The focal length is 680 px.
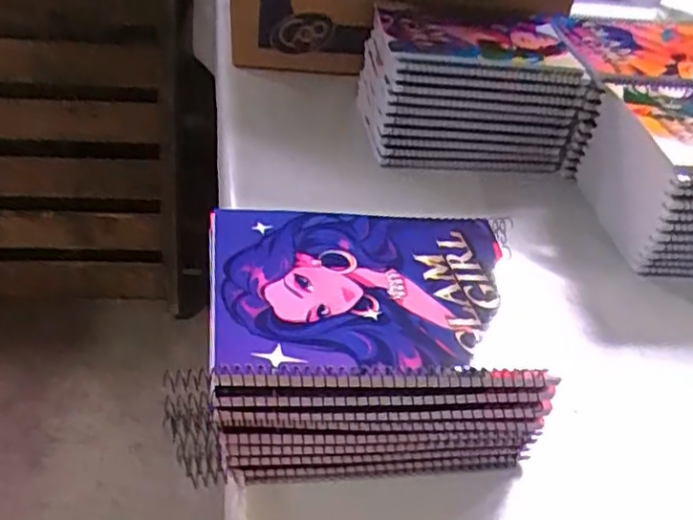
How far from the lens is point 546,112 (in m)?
0.685

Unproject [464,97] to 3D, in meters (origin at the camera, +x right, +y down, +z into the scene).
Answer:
(0.114, -0.158, 0.666)

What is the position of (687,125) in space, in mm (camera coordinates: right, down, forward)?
(300, -118, 615)

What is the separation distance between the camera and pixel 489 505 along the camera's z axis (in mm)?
427

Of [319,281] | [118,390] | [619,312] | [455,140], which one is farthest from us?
[118,390]

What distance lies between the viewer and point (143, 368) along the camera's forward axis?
1.385 metres

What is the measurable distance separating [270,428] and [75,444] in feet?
3.364

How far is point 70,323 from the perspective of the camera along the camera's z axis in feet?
4.835

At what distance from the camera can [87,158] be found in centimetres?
139.6

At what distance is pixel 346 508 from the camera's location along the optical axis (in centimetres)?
41.2

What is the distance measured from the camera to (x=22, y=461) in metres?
1.224

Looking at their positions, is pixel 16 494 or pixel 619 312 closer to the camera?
pixel 619 312

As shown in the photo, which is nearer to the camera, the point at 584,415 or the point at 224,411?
the point at 224,411

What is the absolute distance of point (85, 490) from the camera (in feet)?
3.945

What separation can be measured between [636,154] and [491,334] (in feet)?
1.021

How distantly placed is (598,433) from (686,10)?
3.047ft

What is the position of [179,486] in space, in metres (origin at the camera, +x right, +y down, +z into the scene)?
(-0.303, 0.410, 1.211)

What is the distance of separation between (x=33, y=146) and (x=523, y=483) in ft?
4.050

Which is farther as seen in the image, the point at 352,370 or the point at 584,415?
the point at 584,415

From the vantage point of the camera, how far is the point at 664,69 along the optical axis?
2.288 feet

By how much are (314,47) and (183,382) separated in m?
0.538

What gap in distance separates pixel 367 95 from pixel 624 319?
1.161 feet

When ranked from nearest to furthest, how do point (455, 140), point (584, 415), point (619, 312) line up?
point (584, 415)
point (619, 312)
point (455, 140)
